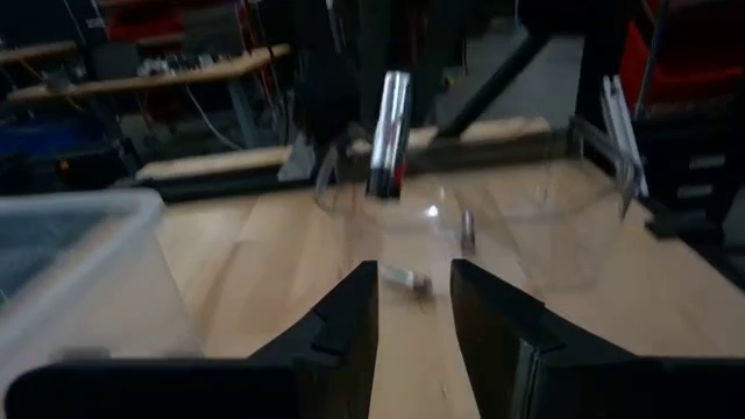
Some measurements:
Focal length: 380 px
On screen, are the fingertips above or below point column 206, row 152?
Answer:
Below.
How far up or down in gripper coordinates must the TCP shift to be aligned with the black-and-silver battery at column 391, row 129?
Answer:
3.6 cm up.
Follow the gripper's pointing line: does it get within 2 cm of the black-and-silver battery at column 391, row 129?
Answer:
No.
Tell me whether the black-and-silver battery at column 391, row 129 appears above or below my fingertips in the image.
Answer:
Above.
